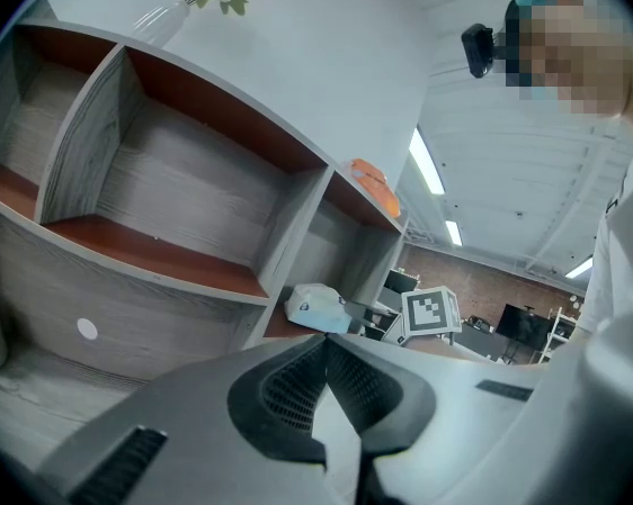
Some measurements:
I'm trying to figure out if pixel column 364, row 143 or the pack at pixel column 315, row 307 is closer to the camera. Which? The pack at pixel column 315, row 307, I think.
Does pixel column 363, row 115 sit beyond the 30 cm mark from the camera? yes
How far is pixel column 364, row 143 to the pack at pixel column 315, row 307? Report lengths in cm. Estimated: 44.3 cm.
